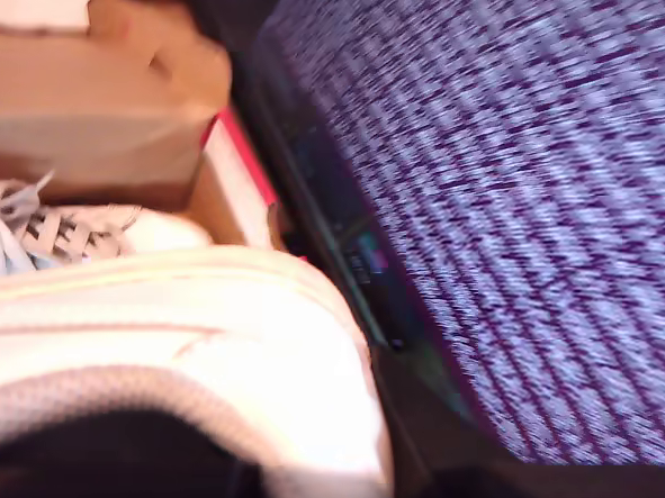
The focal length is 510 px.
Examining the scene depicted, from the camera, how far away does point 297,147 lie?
344mm

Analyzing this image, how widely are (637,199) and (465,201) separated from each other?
0.08 meters

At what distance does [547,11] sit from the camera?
0.733 feet

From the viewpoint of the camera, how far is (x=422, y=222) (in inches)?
11.11

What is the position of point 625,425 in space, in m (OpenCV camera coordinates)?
(0.051, 0.031, 0.089)

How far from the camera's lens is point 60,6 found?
0.45m

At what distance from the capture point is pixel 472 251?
263mm

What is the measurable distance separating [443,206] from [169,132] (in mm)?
195

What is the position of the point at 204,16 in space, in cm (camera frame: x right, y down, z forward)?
(-9.9, -18.1, 40.0)

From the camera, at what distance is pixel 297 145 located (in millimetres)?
343

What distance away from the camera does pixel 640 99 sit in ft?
0.67

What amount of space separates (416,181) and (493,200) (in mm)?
46

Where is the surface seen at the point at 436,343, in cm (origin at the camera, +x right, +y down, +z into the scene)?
(5.8, 5.3, 28.6)

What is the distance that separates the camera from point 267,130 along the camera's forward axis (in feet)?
1.18

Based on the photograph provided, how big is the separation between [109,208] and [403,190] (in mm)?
212

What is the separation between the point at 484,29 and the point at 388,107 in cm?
6.5

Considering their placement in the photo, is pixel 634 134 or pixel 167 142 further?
pixel 167 142

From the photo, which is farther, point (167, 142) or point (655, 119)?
point (167, 142)

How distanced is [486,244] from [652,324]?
7.9cm

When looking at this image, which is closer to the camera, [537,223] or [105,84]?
[537,223]

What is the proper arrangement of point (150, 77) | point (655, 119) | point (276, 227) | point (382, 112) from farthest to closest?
point (150, 77), point (276, 227), point (382, 112), point (655, 119)

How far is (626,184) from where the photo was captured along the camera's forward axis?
0.21 m

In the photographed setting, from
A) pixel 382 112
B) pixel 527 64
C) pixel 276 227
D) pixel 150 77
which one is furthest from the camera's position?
pixel 150 77
